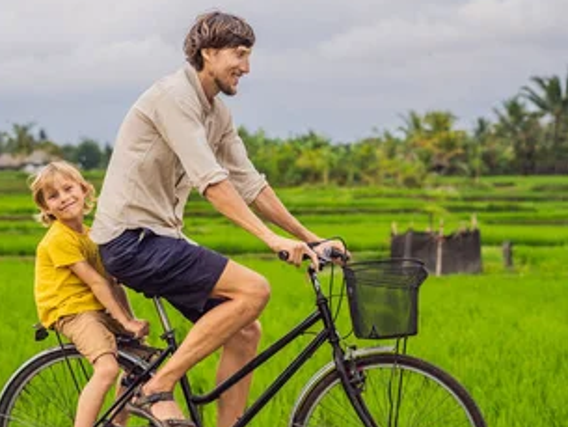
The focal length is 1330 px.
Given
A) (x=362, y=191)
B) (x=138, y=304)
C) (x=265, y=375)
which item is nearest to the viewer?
(x=265, y=375)

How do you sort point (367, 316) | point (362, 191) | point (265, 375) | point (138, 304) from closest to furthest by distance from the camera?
point (367, 316) → point (265, 375) → point (138, 304) → point (362, 191)

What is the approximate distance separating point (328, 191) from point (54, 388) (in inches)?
1983

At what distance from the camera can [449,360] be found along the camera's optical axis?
8.38 metres

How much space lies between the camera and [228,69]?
153 inches

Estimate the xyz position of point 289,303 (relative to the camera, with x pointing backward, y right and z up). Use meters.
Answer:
(-13.82, 0.06, -0.93)

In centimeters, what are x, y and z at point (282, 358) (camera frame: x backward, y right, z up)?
(-835, -1, -91)

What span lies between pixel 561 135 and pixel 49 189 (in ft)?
232

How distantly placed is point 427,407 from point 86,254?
3.85 ft

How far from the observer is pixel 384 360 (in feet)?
12.9

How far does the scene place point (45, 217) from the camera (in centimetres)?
421

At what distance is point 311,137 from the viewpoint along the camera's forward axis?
238ft

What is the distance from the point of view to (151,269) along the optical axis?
395cm

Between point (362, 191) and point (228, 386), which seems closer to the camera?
point (228, 386)

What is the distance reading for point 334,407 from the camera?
4007 millimetres

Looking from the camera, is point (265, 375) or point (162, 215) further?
point (265, 375)

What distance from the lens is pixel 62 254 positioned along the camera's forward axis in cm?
418

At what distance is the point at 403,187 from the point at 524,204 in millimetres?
17720

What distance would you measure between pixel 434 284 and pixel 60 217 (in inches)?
542

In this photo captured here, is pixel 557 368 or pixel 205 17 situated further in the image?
pixel 557 368

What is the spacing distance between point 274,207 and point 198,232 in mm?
25087

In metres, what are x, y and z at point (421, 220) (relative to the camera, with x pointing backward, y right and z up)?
(-35.42, 3.65, -0.20)

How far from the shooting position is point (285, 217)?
4138 millimetres
